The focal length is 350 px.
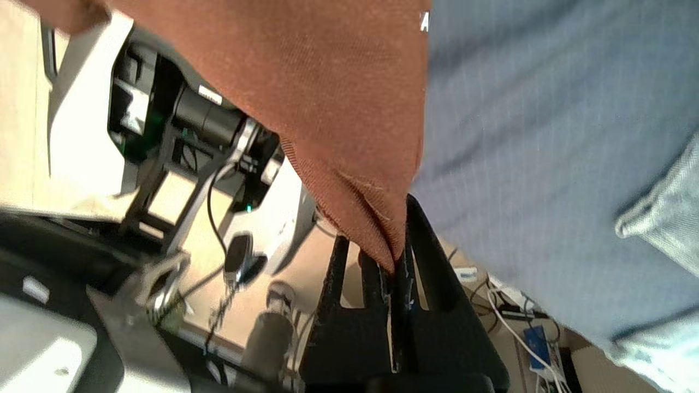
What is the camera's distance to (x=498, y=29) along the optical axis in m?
0.163

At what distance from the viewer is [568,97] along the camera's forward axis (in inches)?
7.10

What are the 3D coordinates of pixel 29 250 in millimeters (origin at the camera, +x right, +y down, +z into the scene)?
(-308, 51, 332)

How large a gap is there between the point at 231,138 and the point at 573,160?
0.613m

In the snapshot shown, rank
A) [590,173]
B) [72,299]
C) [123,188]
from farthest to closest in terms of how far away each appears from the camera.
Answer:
[123,188] > [72,299] > [590,173]

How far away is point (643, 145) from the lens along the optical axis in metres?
0.193

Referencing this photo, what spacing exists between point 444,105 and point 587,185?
106mm

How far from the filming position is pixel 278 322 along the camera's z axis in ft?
3.543

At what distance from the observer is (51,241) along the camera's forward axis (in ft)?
1.183

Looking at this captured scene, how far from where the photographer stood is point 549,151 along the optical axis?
20.7 centimetres

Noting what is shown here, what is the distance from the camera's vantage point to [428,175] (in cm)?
24.7

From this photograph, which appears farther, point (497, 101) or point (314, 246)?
point (314, 246)

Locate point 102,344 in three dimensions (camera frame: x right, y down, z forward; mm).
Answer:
(-187, 110, 261)

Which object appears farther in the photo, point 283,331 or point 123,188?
point 283,331

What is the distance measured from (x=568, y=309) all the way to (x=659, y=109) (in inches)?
8.19

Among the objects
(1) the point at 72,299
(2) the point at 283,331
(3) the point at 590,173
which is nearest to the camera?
(3) the point at 590,173

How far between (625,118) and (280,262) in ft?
2.535

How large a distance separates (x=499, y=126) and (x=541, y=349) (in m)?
1.310

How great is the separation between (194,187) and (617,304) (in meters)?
0.761

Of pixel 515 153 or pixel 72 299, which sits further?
pixel 72 299

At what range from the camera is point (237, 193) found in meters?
0.833

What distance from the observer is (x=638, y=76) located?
0.168 m

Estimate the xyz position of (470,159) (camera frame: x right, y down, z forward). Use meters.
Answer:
(0.076, -0.024, 0.224)
